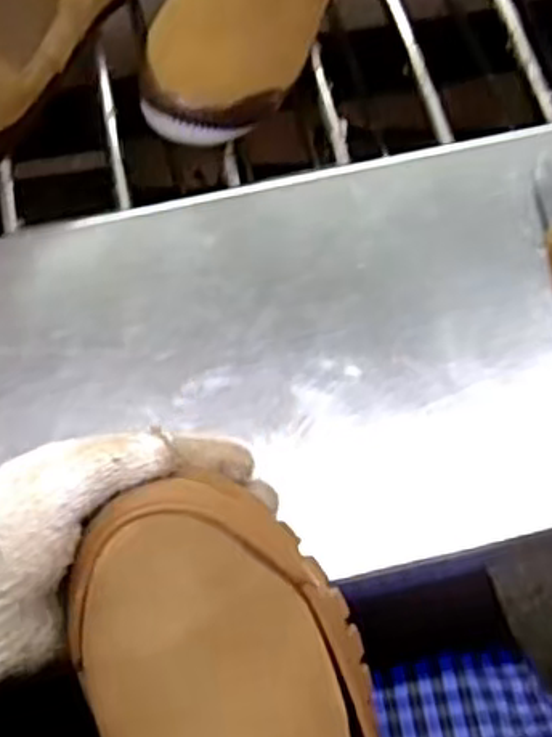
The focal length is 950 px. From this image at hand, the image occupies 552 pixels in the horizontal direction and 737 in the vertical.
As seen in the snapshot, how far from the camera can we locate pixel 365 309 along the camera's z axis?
1.741 feet

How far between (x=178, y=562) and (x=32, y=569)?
0.195 feet

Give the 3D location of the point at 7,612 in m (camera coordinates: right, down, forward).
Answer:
(-0.110, 0.100, 0.387)

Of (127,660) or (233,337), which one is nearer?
(127,660)

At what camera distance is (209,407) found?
504 millimetres

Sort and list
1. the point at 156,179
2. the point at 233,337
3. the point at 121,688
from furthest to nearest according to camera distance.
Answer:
the point at 156,179 > the point at 233,337 > the point at 121,688

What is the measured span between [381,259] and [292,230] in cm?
5.4

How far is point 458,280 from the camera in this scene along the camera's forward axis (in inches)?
21.07

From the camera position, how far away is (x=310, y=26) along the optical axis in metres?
0.616

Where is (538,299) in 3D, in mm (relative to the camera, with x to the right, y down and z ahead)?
(146, -39, 532)

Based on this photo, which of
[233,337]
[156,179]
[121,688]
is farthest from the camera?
[156,179]

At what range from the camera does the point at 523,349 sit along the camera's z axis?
0.520 m

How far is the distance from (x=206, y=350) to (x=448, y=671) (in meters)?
0.256

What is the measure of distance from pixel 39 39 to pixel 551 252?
0.331 m

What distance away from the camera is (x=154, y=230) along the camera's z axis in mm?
546

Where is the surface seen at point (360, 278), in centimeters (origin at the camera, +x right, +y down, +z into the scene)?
(4.8, -5.1, 53.8)

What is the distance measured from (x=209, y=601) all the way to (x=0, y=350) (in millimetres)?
215

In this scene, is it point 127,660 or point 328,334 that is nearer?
point 127,660

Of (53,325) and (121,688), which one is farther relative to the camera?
(53,325)

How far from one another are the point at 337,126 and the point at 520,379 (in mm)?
219

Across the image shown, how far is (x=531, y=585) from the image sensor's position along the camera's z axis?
118.7 cm

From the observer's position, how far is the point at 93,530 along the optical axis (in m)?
0.405

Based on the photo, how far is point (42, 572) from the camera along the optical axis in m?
0.389
